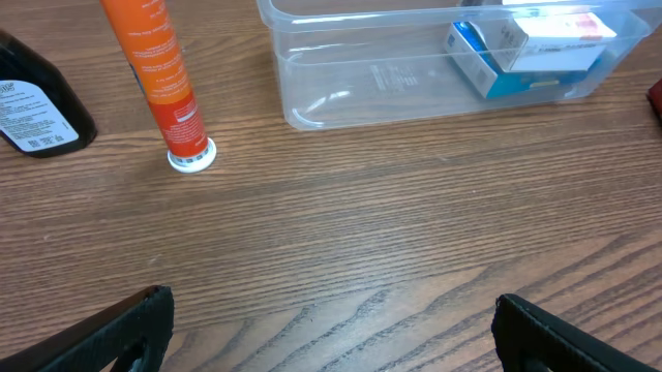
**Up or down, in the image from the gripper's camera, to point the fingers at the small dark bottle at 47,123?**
up

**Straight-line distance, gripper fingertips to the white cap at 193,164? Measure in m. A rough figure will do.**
0.18

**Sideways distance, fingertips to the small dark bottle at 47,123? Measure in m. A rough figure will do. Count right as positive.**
-0.19

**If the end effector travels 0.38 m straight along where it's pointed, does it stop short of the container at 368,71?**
no

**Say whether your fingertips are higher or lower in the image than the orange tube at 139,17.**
lower

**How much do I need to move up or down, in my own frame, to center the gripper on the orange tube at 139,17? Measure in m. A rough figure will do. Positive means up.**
+0.08

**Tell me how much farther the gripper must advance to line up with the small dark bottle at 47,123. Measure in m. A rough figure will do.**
0.15

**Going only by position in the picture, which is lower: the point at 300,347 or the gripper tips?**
the point at 300,347

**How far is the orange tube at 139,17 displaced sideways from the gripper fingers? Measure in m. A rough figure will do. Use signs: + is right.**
-0.09

